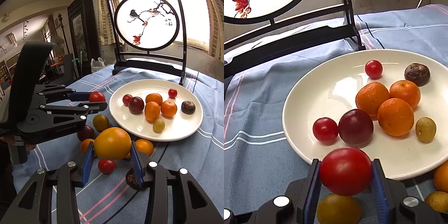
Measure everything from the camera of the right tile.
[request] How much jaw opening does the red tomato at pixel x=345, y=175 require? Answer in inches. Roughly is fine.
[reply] 1 in or so.
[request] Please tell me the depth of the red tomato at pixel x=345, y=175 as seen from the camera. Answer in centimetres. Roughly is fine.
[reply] I'd say 10 cm.
